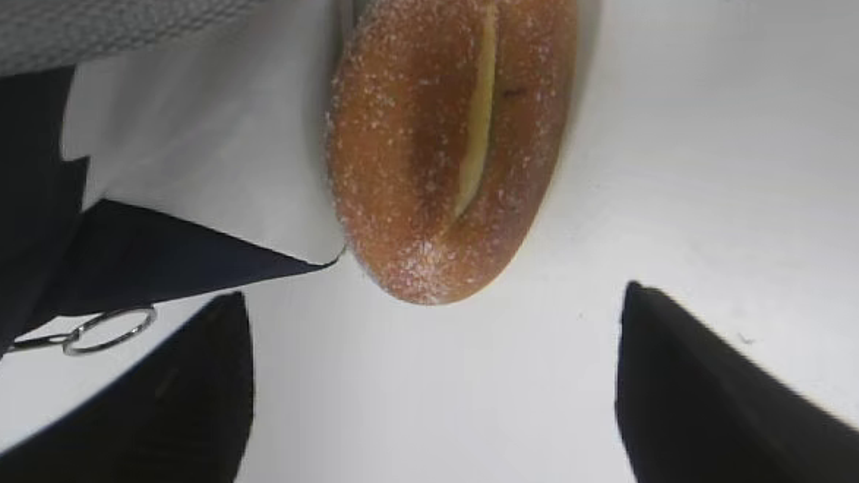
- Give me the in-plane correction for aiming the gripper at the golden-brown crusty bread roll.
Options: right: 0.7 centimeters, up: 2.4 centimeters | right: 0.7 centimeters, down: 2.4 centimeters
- right: 0.7 centimeters, up: 2.4 centimeters
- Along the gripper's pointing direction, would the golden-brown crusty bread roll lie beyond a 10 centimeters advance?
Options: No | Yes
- No
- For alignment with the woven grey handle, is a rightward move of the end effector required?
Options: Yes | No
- No
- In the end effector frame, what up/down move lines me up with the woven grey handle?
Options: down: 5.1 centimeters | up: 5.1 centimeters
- up: 5.1 centimeters
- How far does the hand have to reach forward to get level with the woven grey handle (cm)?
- 1.4 centimeters
